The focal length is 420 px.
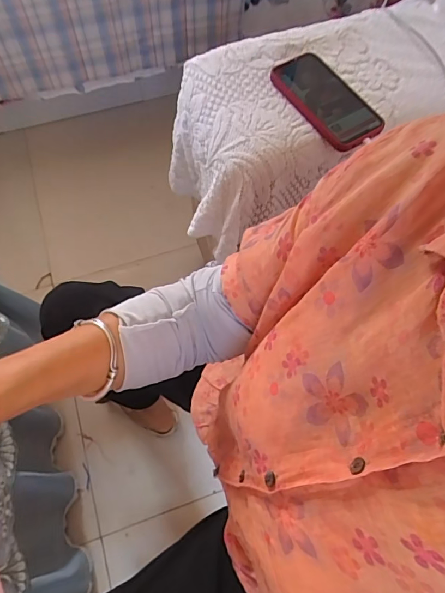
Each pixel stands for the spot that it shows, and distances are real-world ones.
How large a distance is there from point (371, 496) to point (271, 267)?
0.16 metres

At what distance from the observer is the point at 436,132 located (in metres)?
0.24

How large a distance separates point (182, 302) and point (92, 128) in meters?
1.26

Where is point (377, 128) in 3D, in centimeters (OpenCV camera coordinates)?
(20.5, -22.3, 55.2)

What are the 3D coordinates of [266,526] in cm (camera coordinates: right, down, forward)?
(2.9, 15.4, 27.9)

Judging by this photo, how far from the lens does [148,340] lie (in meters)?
0.35

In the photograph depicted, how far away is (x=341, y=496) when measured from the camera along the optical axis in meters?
0.23

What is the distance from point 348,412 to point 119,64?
1.06m

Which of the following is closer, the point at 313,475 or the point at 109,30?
the point at 313,475

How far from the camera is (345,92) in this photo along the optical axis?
1.907 feet

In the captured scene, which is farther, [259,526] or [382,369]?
[259,526]

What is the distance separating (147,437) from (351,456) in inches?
29.54

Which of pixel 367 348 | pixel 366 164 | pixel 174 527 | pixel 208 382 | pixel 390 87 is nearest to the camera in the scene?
pixel 367 348

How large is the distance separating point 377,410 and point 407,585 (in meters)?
0.08

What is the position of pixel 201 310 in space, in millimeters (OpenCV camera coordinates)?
(-18, 13, 366)

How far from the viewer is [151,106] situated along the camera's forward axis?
4.557ft

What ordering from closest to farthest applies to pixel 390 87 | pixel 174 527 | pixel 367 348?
pixel 367 348 → pixel 390 87 → pixel 174 527

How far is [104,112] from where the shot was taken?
1367 mm

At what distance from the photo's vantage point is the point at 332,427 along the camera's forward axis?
0.25 metres

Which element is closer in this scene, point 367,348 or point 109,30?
point 367,348

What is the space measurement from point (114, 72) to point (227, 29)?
301mm

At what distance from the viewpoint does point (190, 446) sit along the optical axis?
90.3 centimetres

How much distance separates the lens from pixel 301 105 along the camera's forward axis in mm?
566
